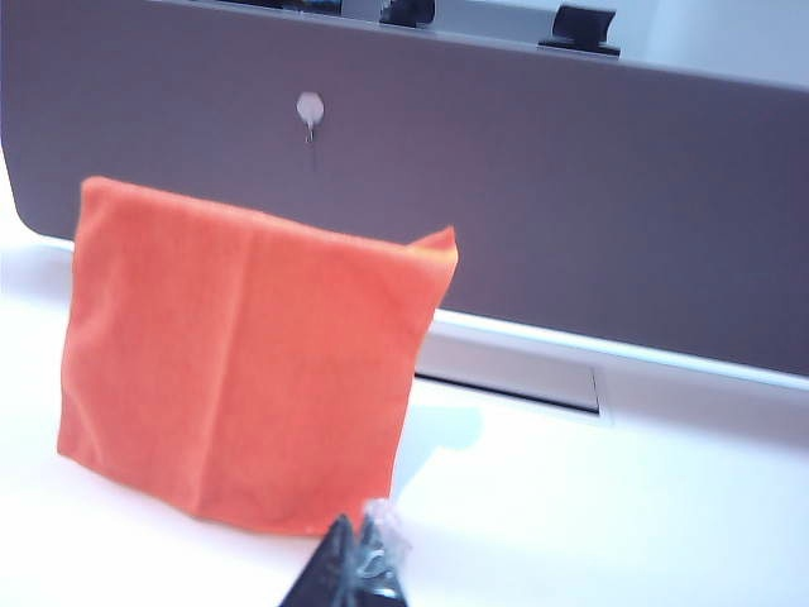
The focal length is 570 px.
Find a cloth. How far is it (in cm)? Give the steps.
Location: (242, 361)
Opposite edges: (66, 338), (410, 388)
Apparent size = √((410 − 66)² + (388 − 338)²) = 348 px
Actual size ≈ 28.3 cm
Depth = focal length × actual size ÷ apparent size = 570 × 28.3 ÷ 348 = 46.4 cm
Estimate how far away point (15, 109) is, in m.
0.72
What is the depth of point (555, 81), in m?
0.59
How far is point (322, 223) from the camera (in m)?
0.71
